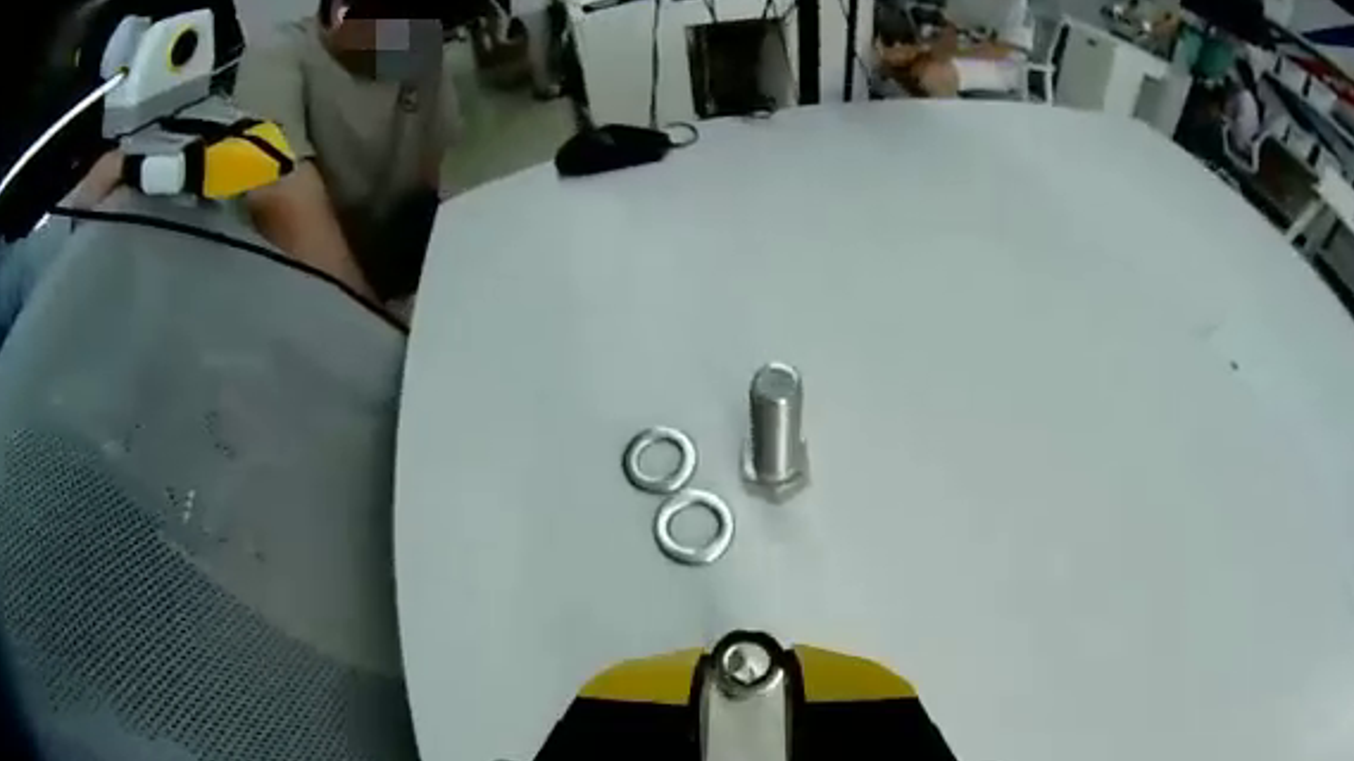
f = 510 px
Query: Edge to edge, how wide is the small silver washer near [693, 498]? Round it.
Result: 0.03 meters.
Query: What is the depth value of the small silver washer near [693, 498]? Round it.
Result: 0.23 meters.
